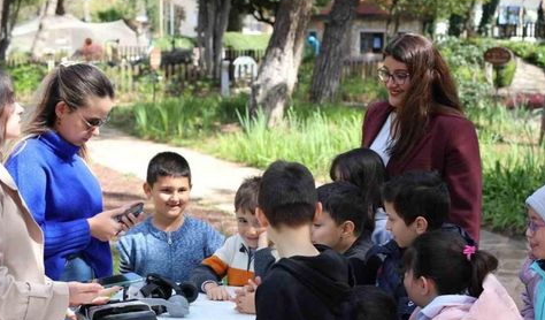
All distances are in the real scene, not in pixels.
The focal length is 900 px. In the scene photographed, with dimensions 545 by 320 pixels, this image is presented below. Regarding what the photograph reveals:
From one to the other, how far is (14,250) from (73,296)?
0.24 metres

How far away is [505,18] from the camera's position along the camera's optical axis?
195ft

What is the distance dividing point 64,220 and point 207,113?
39.9ft

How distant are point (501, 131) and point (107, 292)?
37.7ft

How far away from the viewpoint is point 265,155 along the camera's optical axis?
12241mm

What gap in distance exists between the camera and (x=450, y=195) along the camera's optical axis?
3765 millimetres

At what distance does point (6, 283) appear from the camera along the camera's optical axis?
268cm

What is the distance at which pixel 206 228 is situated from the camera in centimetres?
418

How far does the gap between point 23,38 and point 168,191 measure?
161 feet

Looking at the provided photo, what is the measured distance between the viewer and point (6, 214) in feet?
8.97

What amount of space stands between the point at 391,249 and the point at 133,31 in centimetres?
4450

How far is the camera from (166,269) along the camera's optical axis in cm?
401

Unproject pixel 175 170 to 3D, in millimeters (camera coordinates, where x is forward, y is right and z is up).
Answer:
(3984, -433, -49)

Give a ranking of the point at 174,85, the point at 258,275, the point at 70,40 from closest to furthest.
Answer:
the point at 258,275
the point at 174,85
the point at 70,40

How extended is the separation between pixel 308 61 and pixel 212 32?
3.40 metres

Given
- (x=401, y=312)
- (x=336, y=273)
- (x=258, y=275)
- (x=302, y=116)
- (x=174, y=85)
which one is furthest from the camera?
(x=174, y=85)

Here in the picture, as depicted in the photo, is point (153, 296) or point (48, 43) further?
point (48, 43)

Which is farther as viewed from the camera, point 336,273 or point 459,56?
point 459,56

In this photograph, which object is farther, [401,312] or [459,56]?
[459,56]

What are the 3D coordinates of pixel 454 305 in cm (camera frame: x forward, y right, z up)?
(273, 55, -44)

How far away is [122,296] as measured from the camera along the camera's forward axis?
3317 millimetres

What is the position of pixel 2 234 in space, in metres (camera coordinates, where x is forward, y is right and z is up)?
(2.71, -0.82, -0.23)

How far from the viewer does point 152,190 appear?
4048 mm
